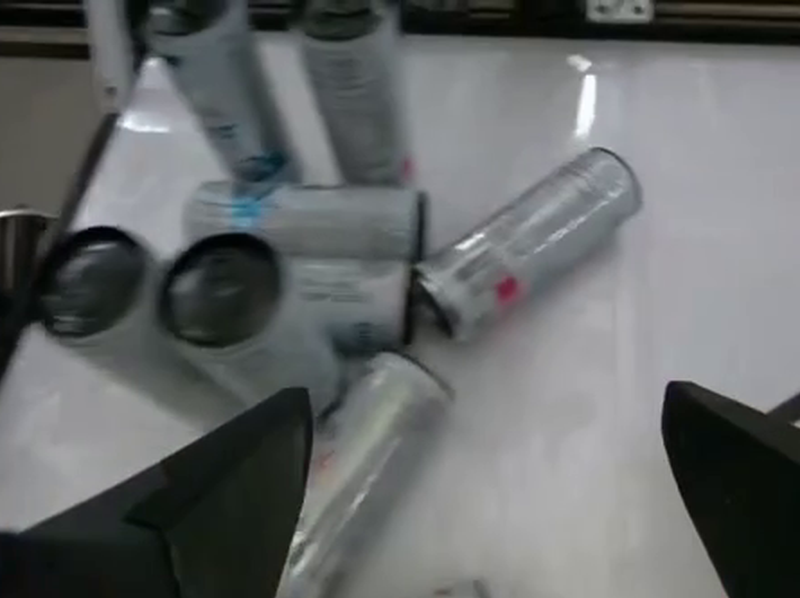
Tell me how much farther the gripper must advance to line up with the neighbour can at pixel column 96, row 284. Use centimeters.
The fingertips would draw even with the neighbour can at pixel column 96, row 284 after a forward move of 13.9 cm.
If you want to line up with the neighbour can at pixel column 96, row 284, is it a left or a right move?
To grasp the neighbour can at pixel column 96, row 284, the jaws have to slide left.
